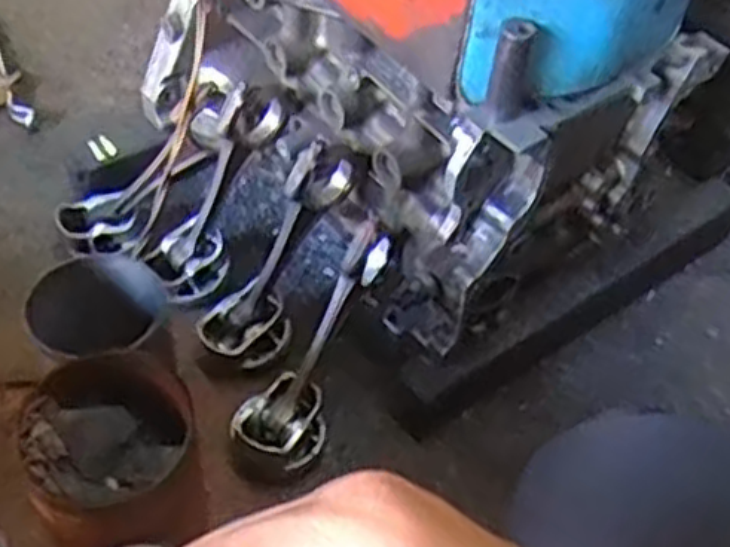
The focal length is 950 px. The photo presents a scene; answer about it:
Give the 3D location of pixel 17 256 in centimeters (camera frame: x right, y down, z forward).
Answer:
(-32.2, -1.6, 87.9)

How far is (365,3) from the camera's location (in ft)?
2.172

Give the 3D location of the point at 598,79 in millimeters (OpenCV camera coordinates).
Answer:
(159, -132, 649)

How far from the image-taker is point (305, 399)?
0.763 metres

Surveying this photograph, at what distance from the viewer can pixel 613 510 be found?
1.235 ft

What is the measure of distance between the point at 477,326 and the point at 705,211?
0.963ft

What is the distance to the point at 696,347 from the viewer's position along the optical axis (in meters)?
0.861

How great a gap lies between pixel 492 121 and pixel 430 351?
0.213 metres

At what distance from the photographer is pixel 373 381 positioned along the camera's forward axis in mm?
799

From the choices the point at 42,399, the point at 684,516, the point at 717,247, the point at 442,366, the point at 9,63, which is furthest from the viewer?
the point at 9,63

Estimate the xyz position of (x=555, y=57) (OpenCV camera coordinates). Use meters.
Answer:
(0.125, -0.142, 0.622)

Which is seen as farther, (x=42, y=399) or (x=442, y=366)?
(x=442, y=366)

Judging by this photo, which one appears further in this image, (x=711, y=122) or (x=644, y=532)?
(x=711, y=122)

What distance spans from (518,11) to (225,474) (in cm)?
42.0

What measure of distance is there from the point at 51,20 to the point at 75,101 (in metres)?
0.173

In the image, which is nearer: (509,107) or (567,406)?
(509,107)

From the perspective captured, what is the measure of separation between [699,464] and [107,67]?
2.859ft

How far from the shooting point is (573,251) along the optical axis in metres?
0.828

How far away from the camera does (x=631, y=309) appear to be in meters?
0.878

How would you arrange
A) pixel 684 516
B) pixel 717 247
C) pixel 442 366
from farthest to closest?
1. pixel 717 247
2. pixel 442 366
3. pixel 684 516

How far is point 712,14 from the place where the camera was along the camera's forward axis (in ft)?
2.941

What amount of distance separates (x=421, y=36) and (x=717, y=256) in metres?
0.457

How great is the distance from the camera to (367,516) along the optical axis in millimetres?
185
